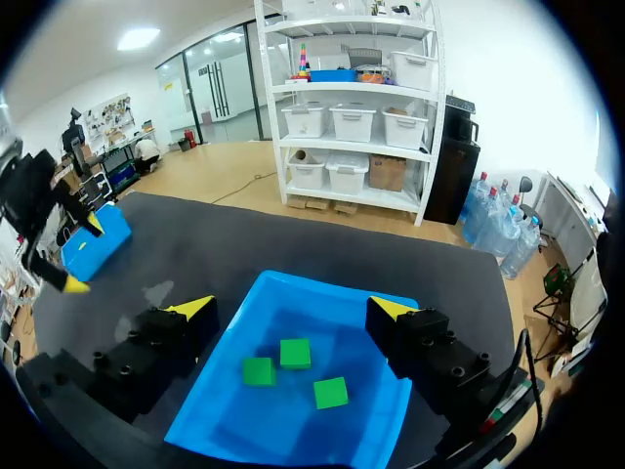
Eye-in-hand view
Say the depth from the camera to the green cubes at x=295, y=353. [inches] Maybe 7.0 in.
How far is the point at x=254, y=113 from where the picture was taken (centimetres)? I'd estimate 298.7 cm.
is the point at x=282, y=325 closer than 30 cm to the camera yes
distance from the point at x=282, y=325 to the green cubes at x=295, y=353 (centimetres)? ~5.7 cm
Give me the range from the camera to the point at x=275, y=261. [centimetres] I'd estimate 32.4 cm.
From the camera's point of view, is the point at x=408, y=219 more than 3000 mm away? no
